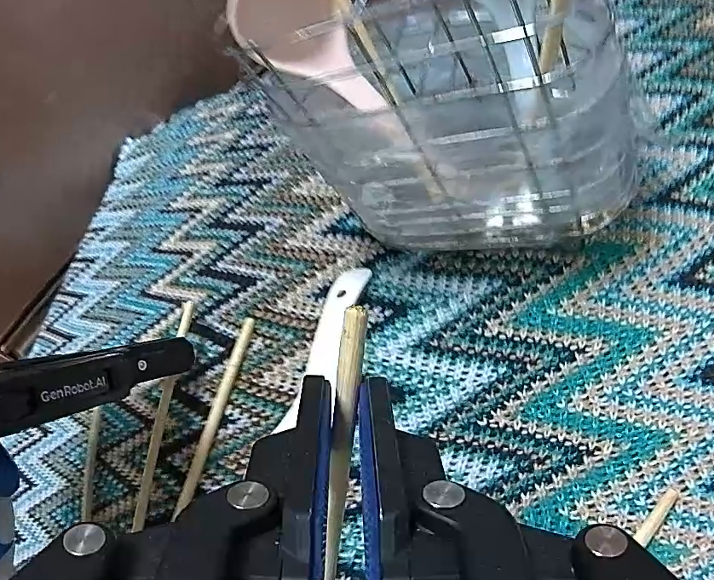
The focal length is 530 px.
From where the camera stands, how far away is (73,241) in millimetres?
513

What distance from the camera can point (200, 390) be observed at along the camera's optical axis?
10.79 inches

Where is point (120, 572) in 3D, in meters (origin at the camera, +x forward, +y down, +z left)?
(0.063, 0.042, 0.034)

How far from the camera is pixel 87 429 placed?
0.30 meters

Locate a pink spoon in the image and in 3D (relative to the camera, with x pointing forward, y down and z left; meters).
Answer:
(296,26), at (0.198, -0.109, 0.025)

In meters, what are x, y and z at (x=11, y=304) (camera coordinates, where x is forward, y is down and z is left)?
(0.497, 0.022, 0.385)

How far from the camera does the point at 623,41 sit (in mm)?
267

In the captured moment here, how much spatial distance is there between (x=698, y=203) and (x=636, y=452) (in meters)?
0.11

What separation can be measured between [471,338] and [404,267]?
0.06 metres

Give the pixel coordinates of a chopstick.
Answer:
(338, 495)

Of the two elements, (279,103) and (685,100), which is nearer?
(279,103)

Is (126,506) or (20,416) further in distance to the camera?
(126,506)

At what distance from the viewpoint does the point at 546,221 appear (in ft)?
0.68

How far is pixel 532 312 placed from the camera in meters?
0.21

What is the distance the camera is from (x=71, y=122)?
45.0 centimetres

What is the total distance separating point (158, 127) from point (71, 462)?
0.34m

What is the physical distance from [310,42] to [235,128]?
0.22 metres

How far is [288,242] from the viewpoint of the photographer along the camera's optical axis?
11.96 inches

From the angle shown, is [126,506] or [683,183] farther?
[126,506]
